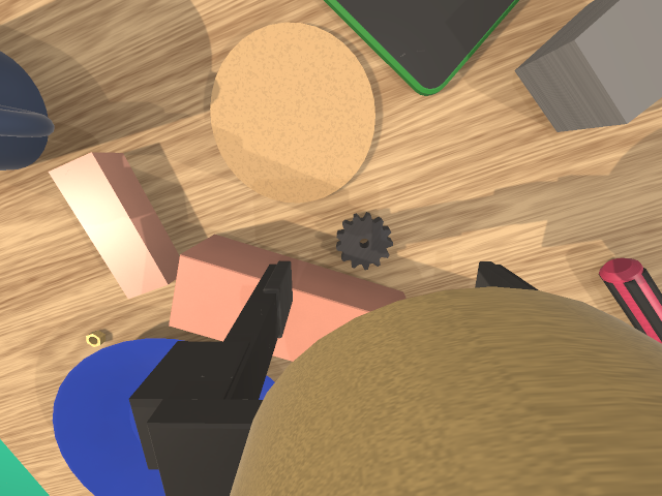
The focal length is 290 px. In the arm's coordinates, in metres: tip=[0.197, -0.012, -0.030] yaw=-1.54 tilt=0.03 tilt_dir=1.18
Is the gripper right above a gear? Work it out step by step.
Gear: pixel (364, 249)
Going straight down, the gripper lands at: (374, 252)
Offset right in the picture ≈ -0.005 m
Offset up in the picture ≈ 0.001 m
Picture right, in the arm's axes = (cos(yaw), sin(yaw)) = (cos(-1.54), sin(-1.54)) = (0.031, -1.000)
Picture up, in the arm's axes = (-sin(yaw), cos(yaw)) = (1.000, 0.031)
Move = offset right * picture right + offset up * picture up = -0.005 * (0.031, -1.000) + 0.001 * (1.000, 0.031) = (0.001, 0.005) m
New position = tip + move = (0.197, -0.012) + (0.001, 0.005) = (0.198, -0.007) m
Distance to move = sqrt(0.001^2 + 0.005^2) = 0.005 m
Lined up (within 0.02 m)? 0.005 < 0.02, so yes
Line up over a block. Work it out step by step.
Block: pixel (236, 273)
Going straight down, the gripper lands at: (374, 252)
Offset right in the picture ≈ -0.070 m
Offset up in the picture ≈ -0.002 m
Picture right, in the arm's axes = (cos(yaw), sin(yaw)) = (cos(-1.54), sin(-1.54)) = (0.031, -1.000)
Picture up, in the arm's axes = (-sin(yaw), cos(yaw)) = (1.000, 0.031)
Move = offset right * picture right + offset up * picture up = -0.070 * (0.031, -1.000) + (-0.002) * (1.000, 0.031) = (-0.004, 0.070) m
New position = tip + move = (0.197, -0.012) + (-0.004, 0.070) = (0.193, 0.058) m
Distance to move = sqrt((-0.004)^2 + 0.070^2) = 0.070 m
Lined up before the move (within 0.02 m)? 0.070 >= 0.02, so no
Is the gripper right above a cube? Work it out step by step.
Cube: pixel (599, 65)
Going straight down, the gripper lands at: (374, 252)
Offset right in the picture ≈ 0.080 m
Offset up in the picture ≈ 0.085 m
Picture right, in the arm's axes = (cos(yaw), sin(yaw)) = (cos(-1.54), sin(-1.54)) = (0.031, -1.000)
Picture up, in the arm's axes = (-sin(yaw), cos(yaw)) = (1.000, 0.031)
Move = offset right * picture right + offset up * picture up = 0.080 * (0.031, -1.000) + 0.085 * (1.000, 0.031) = (0.087, -0.077) m
New position = tip + move = (0.197, -0.012) + (0.087, -0.077) = (0.284, -0.089) m
Distance to move = sqrt(0.087^2 + (-0.077)^2) = 0.116 m
Lined up (within 0.02 m)? 0.116 >= 0.02, so no
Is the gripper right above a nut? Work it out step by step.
Nut: pixel (95, 338)
Going straight down, the gripper lands at: (374, 252)
Offset right in the picture ≈ -0.193 m
Offset up in the picture ≈ -0.069 m
Picture right, in the arm's axes = (cos(yaw), sin(yaw)) = (cos(-1.54), sin(-1.54)) = (0.031, -1.000)
Picture up, in the arm's axes = (-sin(yaw), cos(yaw)) = (1.000, 0.031)
Move = offset right * picture right + offset up * picture up = -0.193 * (0.031, -1.000) + (-0.069) * (1.000, 0.031) = (-0.075, 0.191) m
New position = tip + move = (0.197, -0.012) + (-0.075, 0.191) = (0.122, 0.179) m
Distance to move = sqrt((-0.075)^2 + 0.191^2) = 0.205 m
Lined up (within 0.02 m)? 0.205 >= 0.02, so no
